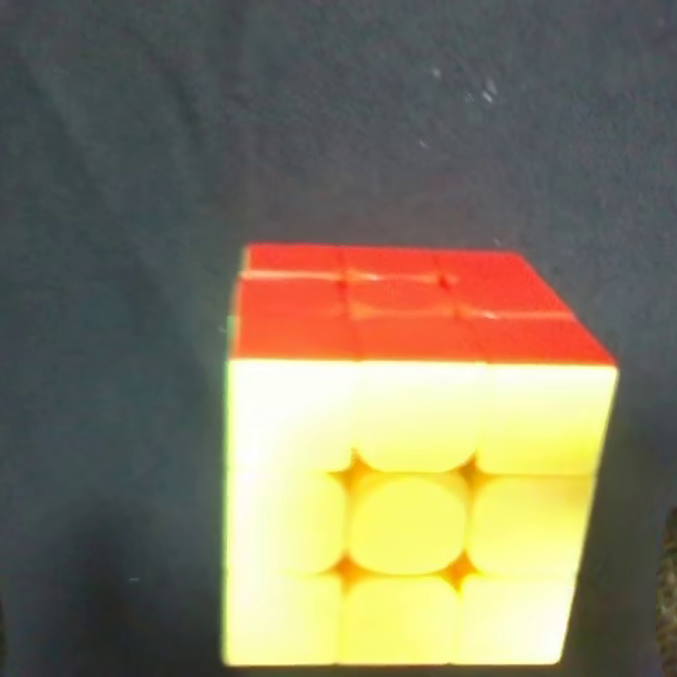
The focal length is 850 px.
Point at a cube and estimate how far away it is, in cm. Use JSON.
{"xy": [418, 394], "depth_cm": 11.9}
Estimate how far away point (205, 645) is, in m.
0.207
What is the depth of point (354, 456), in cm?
12.3
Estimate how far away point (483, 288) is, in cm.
15.1
